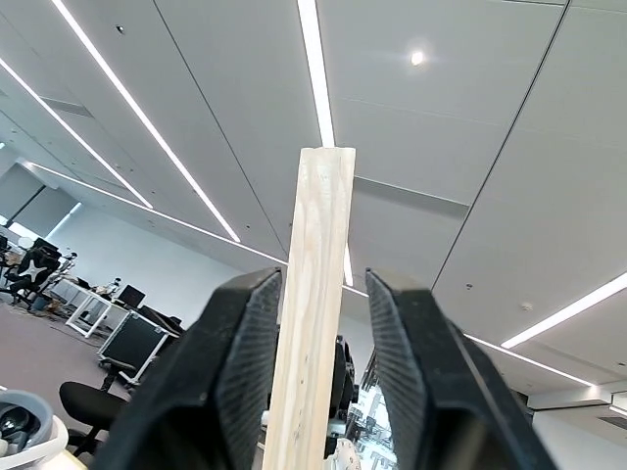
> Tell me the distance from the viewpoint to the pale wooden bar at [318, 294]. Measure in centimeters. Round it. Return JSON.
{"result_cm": 13}
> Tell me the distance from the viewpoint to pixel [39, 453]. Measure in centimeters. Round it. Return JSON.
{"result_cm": 53}
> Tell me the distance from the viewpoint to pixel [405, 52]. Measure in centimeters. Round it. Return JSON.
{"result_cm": 158}
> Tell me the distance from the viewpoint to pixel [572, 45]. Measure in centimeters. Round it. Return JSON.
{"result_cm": 126}
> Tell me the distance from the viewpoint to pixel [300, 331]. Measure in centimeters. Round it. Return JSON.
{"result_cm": 13}
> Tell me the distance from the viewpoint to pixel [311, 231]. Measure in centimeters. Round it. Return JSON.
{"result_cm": 13}
